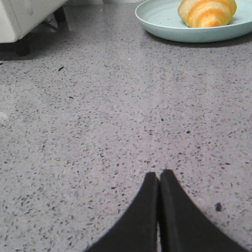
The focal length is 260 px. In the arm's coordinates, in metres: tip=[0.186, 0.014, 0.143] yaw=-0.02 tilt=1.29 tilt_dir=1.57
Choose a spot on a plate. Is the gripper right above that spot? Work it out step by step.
Plate: at (163, 21)
Where the gripper would land: (169, 238)
Gap right in the image ≈ 0.011 m, ignoring height (the point only appears left of the landing spot because of the viewpoint)
Gap up in the image ≈ 0.365 m
Image right, in the arm's axes = (cos(yaw), sin(yaw)) = (cos(-0.02), sin(-0.02)) = (1.000, -0.020)
Image up, in the arm's axes = (-sin(yaw), cos(yaw)) = (0.020, 1.000)
Move = gap right × image right + gap up × image up = 0.011 × (1.000, -0.020) + 0.365 × (0.020, 1.000) = (0.018, 0.365) m
New position = tip + move = (0.186, 0.014) + (0.018, 0.365) = (0.204, 0.379) m
Length of the move = √(0.018² + 0.365²) = 0.365 m
Lined up (within 0.02 m)? 0.365 ≥ 0.02, so no
